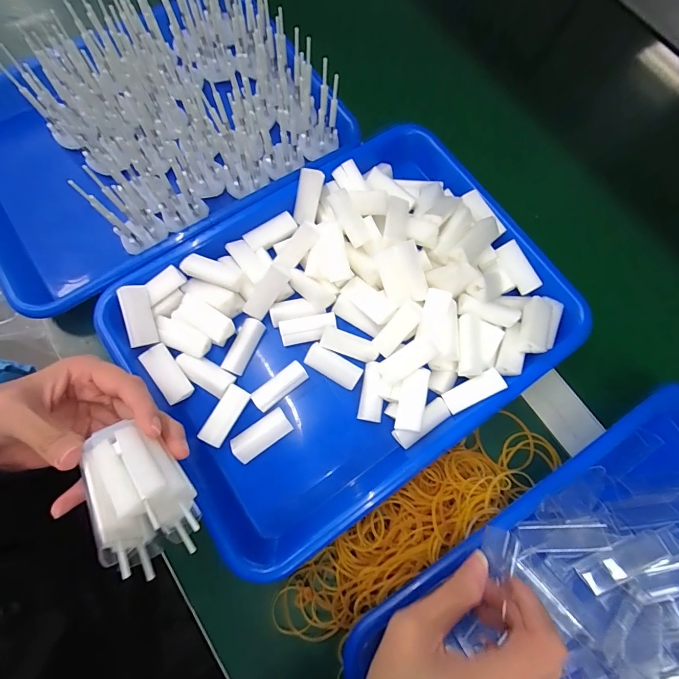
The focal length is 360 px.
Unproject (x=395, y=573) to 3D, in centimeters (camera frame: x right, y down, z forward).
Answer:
(3.8, 15.8, 24.2)

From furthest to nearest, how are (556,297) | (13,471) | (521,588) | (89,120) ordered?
(89,120), (556,297), (13,471), (521,588)

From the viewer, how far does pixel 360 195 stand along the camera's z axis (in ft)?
0.934

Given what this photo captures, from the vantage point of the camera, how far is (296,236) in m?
0.289

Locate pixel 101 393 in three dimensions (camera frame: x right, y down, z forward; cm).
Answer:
(-14.9, 3.4, 22.4)

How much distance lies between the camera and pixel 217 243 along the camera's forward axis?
0.969ft

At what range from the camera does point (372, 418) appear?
282 mm

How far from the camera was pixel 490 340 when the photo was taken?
0.282 m

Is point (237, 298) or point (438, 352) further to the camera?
point (237, 298)

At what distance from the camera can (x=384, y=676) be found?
0.633 ft

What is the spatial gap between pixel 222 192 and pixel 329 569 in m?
0.331

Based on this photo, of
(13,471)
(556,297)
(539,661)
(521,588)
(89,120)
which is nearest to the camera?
(539,661)

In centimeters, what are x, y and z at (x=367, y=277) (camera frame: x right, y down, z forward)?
(2.3, -5.0, 28.9)

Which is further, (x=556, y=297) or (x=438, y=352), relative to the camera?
(x=556, y=297)

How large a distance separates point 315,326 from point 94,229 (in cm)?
22.6

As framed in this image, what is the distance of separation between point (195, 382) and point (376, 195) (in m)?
0.205

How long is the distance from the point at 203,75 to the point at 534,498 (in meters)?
0.487

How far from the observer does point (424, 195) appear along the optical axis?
0.316m

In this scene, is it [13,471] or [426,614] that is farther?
[13,471]

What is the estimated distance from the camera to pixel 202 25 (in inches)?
13.02

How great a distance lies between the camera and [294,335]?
28.8 cm

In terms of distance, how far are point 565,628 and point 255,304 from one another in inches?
12.41

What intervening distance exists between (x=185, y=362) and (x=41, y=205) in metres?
0.223
